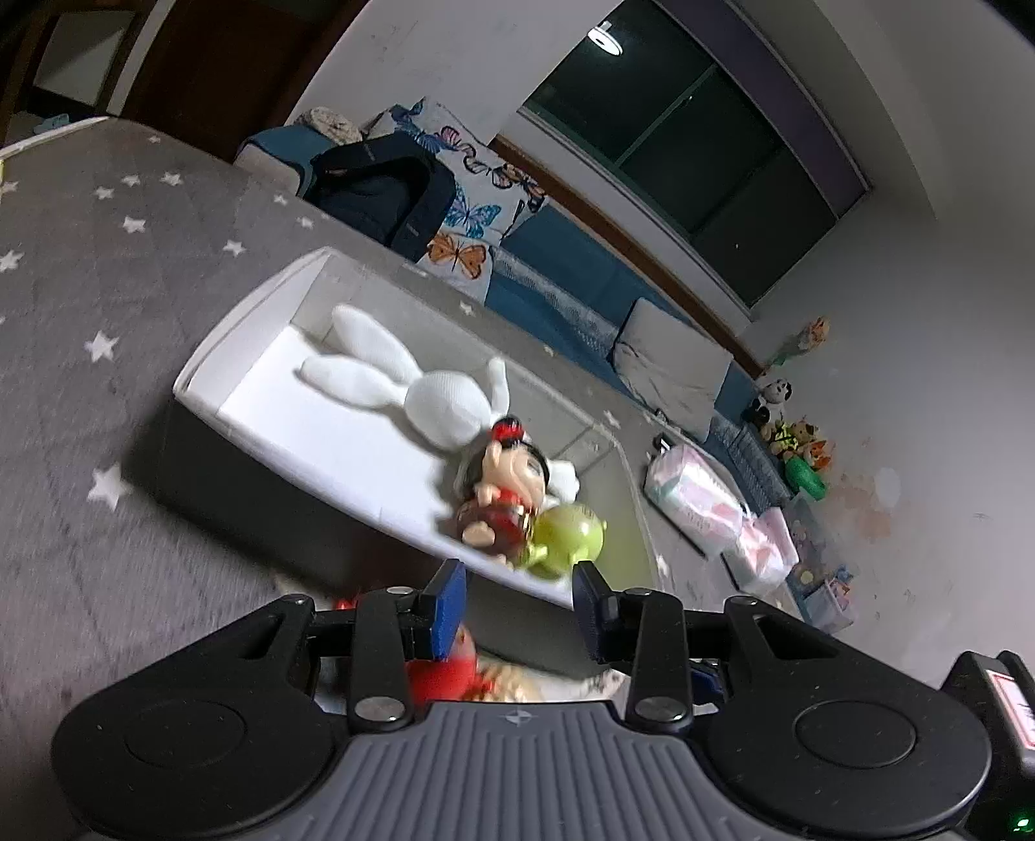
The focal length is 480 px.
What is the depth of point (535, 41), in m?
1.328
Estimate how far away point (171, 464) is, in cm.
16.2
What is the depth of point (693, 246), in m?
2.583
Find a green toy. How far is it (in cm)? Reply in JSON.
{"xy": [566, 532], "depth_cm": 30.6}
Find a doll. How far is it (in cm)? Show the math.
Location: (504, 483)
Opposite edges: (461, 468), (542, 502)
Size in pixels = √((542 - 461)² + (502 - 468)²) = 88 px
True size ≈ 5.6 cm
Depth = focal length × true size / size in pixels = 480 × 5.6 / 88 = 30.5 cm
